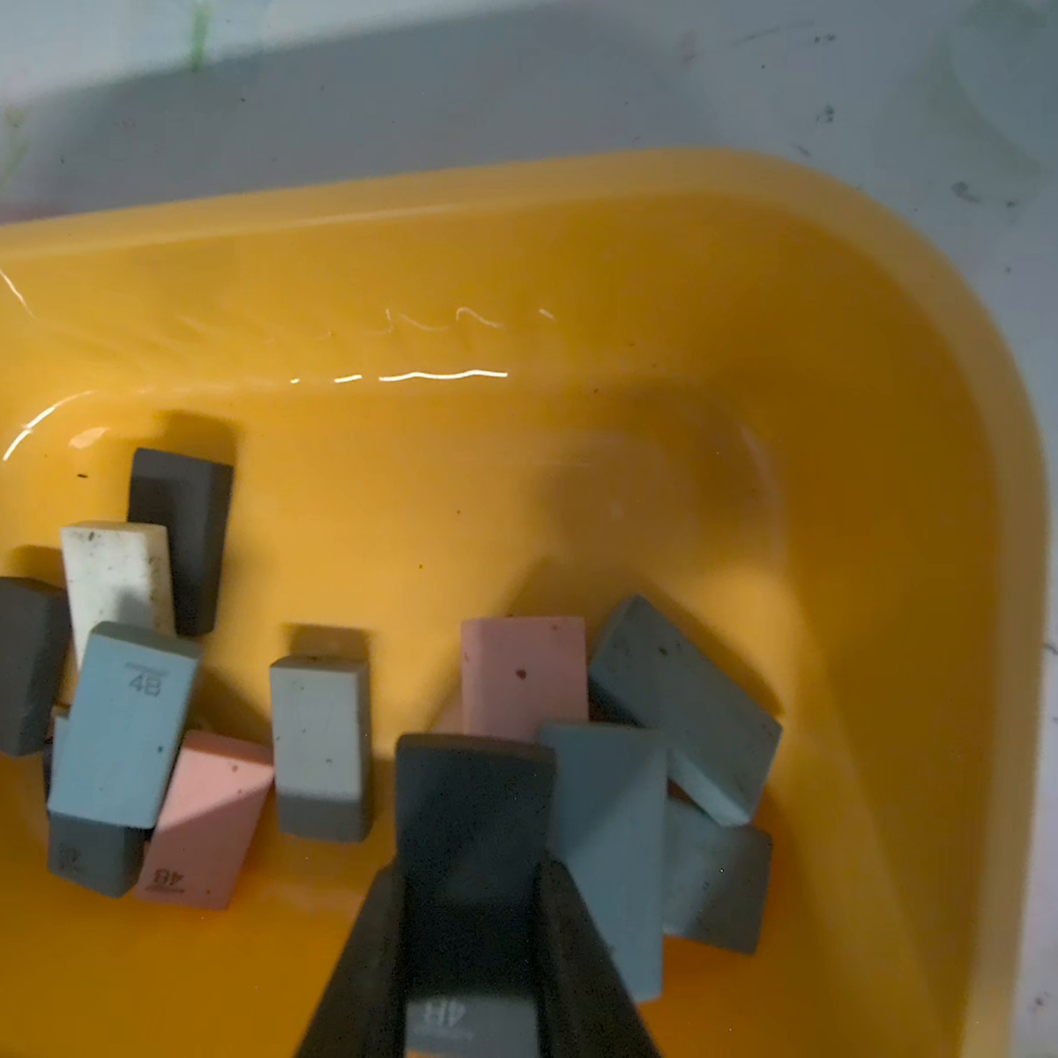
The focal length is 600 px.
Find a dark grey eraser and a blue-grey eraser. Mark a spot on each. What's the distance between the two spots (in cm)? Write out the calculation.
Dark grey eraser: at (27, 626), depth ≈ 16.6 cm
Blue-grey eraser: at (656, 685), depth ≈ 12.8 cm
Difference across the image ≈ 16.3 cm
Depth difference = 16.6 - 12.8 = 3.8 cm
Straight-line distance = √(difference across the image² + depth difference²) = √(16.3² + 3.8²) = 16.7 cm
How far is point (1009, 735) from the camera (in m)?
0.08
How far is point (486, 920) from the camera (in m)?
0.09
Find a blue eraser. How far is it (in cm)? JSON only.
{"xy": [715, 857], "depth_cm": 12.8}
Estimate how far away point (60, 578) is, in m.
0.18
